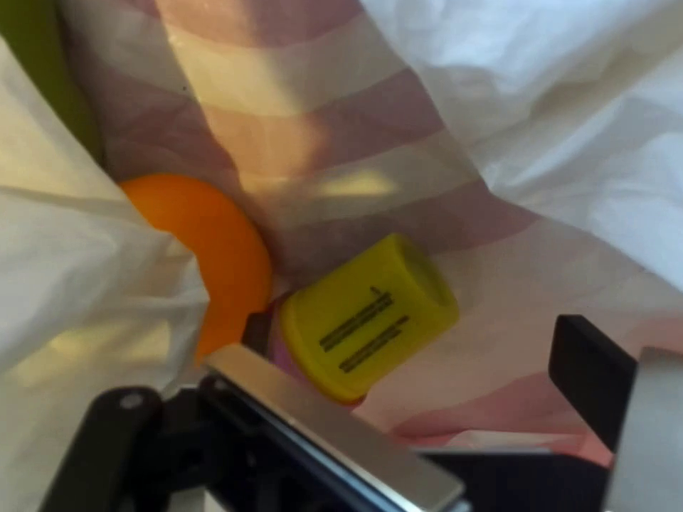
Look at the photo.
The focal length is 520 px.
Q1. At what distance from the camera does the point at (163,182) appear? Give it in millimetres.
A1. Approximately 193 millimetres.

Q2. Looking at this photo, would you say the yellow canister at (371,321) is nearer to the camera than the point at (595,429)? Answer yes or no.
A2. no

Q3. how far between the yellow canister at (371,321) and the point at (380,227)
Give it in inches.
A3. Looks like 1.6 inches.

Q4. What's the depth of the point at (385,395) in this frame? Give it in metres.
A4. 0.246 metres from the camera.

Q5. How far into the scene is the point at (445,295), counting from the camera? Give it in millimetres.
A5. About 188 millimetres.

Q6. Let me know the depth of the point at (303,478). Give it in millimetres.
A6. Depth: 90 millimetres.

